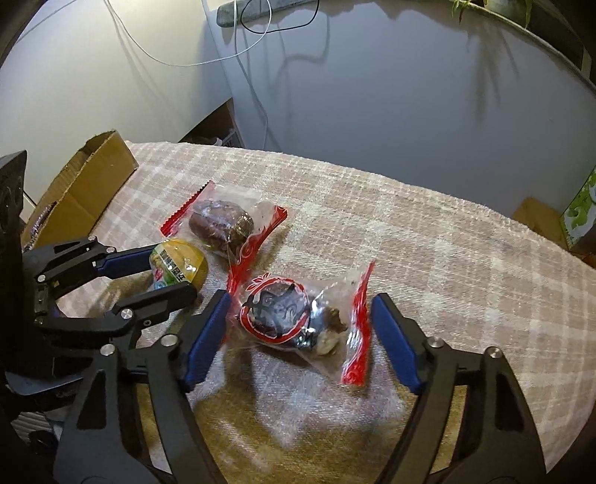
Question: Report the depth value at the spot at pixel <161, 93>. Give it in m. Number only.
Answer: 0.407

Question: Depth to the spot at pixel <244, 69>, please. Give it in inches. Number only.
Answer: 20.9

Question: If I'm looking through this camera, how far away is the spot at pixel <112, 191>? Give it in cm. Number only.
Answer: 21.3

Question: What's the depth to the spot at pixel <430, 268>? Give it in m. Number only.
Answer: 0.124

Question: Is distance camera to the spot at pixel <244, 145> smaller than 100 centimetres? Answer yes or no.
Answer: Yes.

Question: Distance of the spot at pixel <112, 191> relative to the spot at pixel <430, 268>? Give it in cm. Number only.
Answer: 33.7

